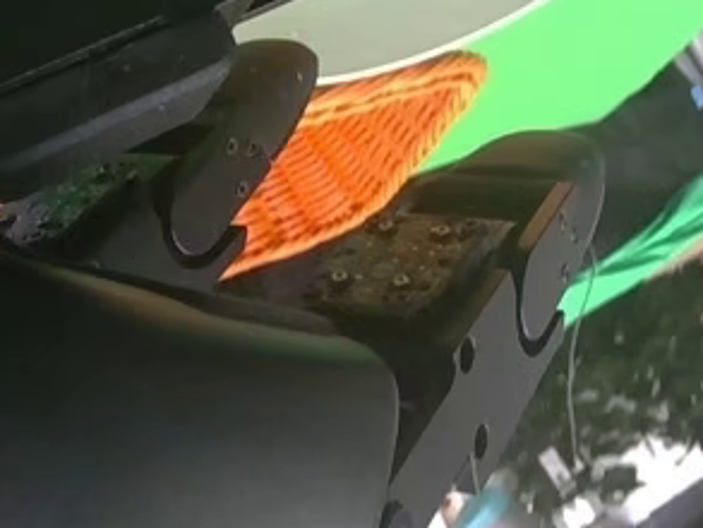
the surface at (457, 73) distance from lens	1.3 feet.
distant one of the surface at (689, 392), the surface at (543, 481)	The surface at (689, 392).
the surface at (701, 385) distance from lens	15.3 feet.
